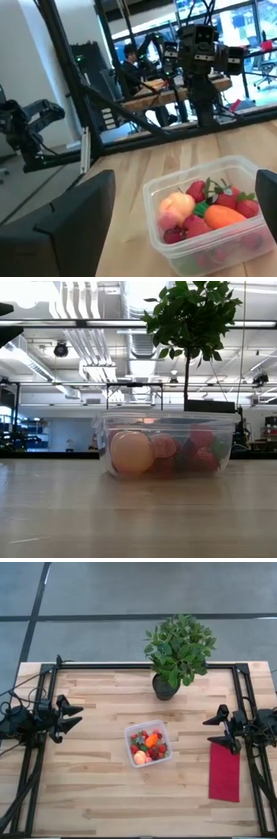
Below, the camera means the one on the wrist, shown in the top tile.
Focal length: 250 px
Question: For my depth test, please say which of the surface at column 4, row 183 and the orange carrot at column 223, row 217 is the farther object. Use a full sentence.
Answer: Of the pair the surface at column 4, row 183 and the orange carrot at column 223, row 217, the one farther out is the surface at column 4, row 183.

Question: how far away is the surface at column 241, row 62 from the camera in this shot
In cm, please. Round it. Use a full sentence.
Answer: Relative to the camera, the surface at column 241, row 62 sits at a depth of 55 cm.

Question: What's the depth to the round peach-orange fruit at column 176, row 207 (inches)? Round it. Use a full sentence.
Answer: The round peach-orange fruit at column 176, row 207 is at a depth of 14 in.

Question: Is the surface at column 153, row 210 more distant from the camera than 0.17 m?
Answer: Yep.

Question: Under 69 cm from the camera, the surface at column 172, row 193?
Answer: Yep.

